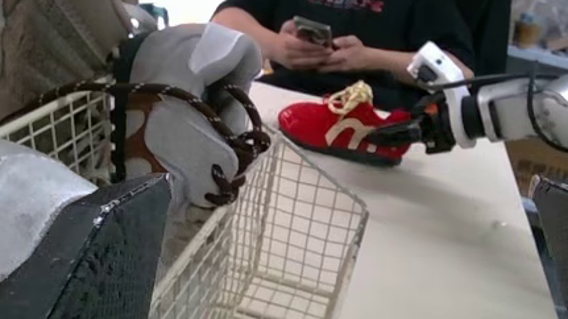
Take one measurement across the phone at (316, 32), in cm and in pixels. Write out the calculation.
Real span ≈ 7.7 cm
Edges: (295, 26), (332, 37)
Span in pixels = sqrt((332 - 295)^2 + (37 - 26)^2) = 39 px
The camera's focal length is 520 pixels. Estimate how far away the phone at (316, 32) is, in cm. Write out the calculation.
Depth = focal length * real span / span in pixels = 520 * 7.7 / 39 = 102.7 cm
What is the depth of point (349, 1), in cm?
125.7
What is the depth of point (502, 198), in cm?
60.0
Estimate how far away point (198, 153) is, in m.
0.229
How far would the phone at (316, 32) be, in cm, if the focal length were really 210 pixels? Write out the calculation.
Depth = focal length * real span / span in pixels = 210 * 7.7 / 39 = 41.5 cm
